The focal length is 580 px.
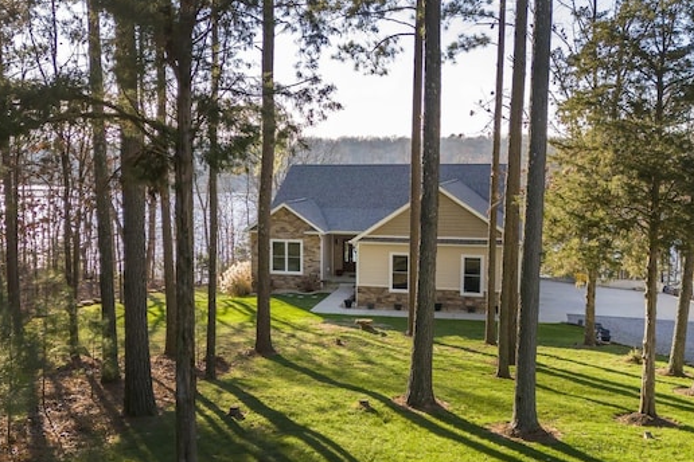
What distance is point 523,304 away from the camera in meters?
7.80

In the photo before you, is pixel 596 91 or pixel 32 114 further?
pixel 596 91

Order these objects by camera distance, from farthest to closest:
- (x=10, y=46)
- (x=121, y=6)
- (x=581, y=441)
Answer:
(x=10, y=46)
(x=581, y=441)
(x=121, y=6)

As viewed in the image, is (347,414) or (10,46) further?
(10,46)

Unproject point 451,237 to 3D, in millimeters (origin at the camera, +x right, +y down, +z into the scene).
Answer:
(3511, 214, 19840)

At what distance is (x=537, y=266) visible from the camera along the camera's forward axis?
7744mm

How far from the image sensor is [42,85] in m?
5.40

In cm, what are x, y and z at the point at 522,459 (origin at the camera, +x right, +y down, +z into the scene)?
(209, 274, 695)

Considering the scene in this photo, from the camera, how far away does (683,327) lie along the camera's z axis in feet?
37.2

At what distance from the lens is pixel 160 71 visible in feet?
19.0

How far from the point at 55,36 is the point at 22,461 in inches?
301

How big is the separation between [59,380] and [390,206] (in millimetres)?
16004

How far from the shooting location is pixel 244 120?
604 centimetres

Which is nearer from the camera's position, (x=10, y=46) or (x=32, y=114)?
(x=32, y=114)

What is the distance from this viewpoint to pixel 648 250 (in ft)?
27.5

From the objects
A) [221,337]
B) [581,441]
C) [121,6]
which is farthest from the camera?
[221,337]

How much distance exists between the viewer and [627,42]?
340 inches

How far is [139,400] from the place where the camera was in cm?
860

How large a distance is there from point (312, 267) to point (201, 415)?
1454 cm

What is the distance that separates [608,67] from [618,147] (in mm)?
1386

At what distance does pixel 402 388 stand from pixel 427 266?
2677 mm

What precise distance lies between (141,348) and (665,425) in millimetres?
7688

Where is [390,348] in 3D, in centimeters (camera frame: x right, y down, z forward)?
(102, 277, 1361)
